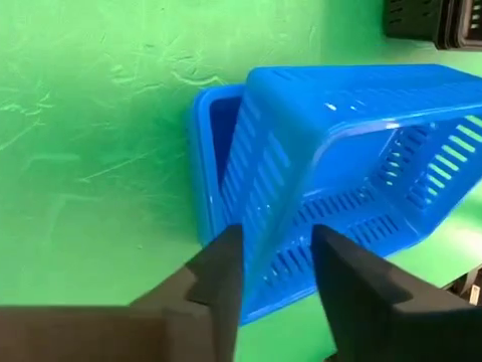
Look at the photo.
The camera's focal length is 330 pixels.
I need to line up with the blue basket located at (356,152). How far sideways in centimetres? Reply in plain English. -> Roughly 6.4 centimetres to the right.
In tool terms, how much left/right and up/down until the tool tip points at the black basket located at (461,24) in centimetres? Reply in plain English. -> You'd go 11.6 centimetres to the right and 7.9 centimetres up.
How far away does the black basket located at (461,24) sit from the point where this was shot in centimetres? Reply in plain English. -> Estimated at 18.8 centimetres.
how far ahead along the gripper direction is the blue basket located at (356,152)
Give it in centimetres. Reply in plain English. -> 11.5 centimetres along the approach axis.
